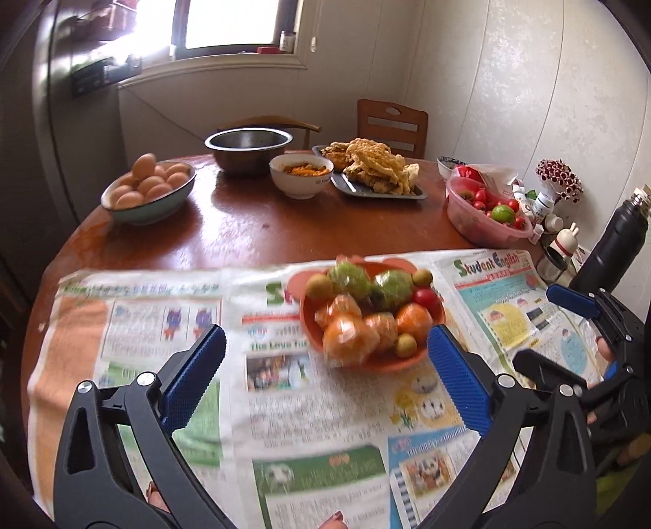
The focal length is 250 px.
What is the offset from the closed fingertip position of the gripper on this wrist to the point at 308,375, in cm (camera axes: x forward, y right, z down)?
(7.9, -1.5, 6.9)

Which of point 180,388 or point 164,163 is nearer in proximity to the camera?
point 180,388

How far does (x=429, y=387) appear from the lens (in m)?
0.21

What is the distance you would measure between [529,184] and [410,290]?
0.89 meters

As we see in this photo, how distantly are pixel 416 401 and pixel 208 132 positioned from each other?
4.176 ft

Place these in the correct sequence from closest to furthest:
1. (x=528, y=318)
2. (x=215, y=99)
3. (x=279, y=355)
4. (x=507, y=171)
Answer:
(x=279, y=355) → (x=528, y=318) → (x=507, y=171) → (x=215, y=99)

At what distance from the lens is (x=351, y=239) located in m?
0.37

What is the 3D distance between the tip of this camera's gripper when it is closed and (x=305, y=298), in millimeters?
112

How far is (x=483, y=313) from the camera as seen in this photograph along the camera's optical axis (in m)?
0.29

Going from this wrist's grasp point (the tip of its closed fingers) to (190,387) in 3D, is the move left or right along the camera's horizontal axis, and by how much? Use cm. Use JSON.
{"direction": "left", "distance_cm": 4.8}

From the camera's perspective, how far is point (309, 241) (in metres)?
0.35

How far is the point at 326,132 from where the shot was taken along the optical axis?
4.039 feet

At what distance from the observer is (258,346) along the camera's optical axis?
0.731 ft

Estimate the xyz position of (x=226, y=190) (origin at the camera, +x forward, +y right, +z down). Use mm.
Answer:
(437, -188, -133)

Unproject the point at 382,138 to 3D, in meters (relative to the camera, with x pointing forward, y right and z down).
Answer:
(1.117, 0.282, -0.603)

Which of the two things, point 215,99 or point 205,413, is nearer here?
point 205,413

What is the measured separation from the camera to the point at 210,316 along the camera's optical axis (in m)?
0.24

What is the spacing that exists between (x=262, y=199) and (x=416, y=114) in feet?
3.61

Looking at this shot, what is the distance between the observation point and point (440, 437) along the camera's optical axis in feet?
0.56

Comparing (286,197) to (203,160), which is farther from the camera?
(203,160)

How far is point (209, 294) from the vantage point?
0.832 feet

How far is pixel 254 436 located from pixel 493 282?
0.39m

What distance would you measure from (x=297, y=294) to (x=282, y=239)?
127 mm

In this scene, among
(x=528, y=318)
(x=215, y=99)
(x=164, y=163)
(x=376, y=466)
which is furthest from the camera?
(x=215, y=99)

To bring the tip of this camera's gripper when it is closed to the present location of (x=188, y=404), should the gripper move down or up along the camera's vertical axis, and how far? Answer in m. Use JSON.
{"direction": "down", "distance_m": 0.017}

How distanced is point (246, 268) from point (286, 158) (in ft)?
0.87

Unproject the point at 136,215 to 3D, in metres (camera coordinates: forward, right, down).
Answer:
(0.294, -0.283, -0.067)
